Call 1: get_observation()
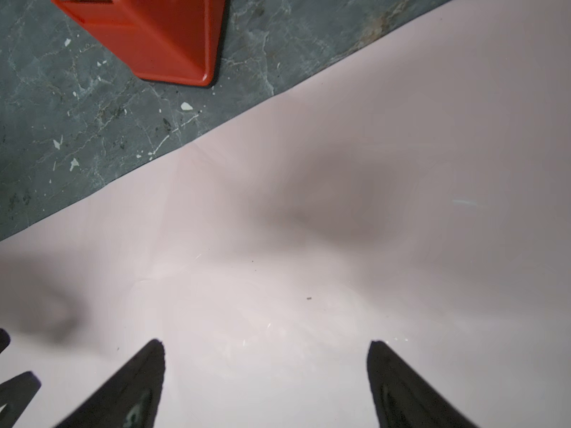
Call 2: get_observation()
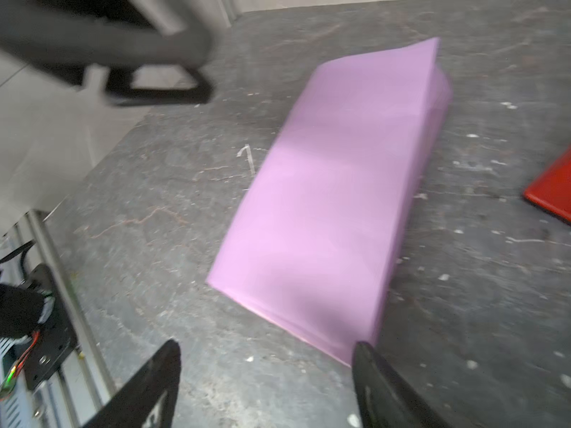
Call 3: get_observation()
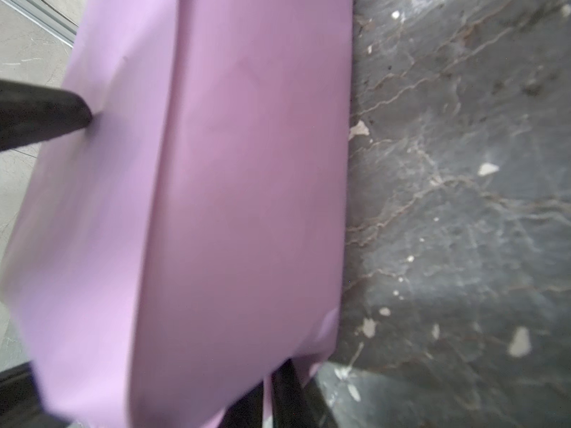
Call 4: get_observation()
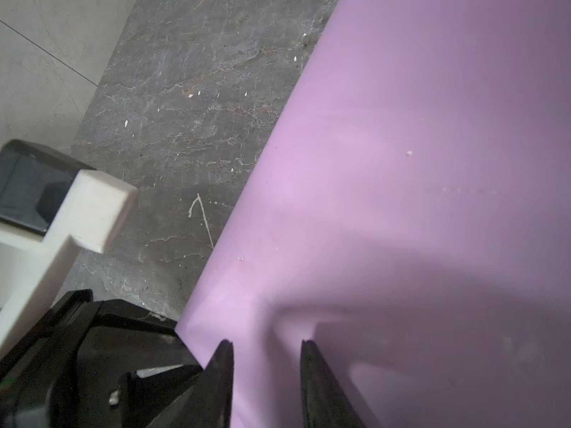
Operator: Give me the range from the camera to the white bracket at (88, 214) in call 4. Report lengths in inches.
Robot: About 3.7 in.
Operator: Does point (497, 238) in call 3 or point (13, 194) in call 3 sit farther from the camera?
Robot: Point (13, 194) in call 3.
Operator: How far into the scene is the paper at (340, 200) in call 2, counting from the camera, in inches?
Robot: About 7.5 in.
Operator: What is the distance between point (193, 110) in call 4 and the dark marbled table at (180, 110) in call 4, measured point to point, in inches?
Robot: About 1.0 in.
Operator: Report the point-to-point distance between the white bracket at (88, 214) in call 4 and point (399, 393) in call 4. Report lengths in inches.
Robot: About 5.2 in.
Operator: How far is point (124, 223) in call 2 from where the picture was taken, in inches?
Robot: About 15.2 in.
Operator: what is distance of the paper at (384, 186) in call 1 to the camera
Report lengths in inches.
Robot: About 5.4 in.
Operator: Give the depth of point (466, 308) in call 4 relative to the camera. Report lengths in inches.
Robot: About 3.1 in.
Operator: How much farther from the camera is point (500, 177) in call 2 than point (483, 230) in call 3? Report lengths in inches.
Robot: 6.9 in.
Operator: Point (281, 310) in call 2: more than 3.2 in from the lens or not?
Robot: Yes.
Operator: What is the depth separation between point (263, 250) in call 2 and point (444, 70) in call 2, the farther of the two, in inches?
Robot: About 5.8 in.
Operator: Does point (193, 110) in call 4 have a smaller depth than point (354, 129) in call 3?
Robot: No.
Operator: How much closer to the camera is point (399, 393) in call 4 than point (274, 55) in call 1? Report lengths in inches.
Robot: 2.5 in.
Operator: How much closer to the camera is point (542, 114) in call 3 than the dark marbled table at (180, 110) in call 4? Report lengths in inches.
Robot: 8.5 in.
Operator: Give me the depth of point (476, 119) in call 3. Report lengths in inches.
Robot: About 3.3 in.
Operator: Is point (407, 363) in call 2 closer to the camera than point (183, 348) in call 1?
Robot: No.
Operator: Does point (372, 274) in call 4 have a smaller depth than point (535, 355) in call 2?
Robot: Yes.
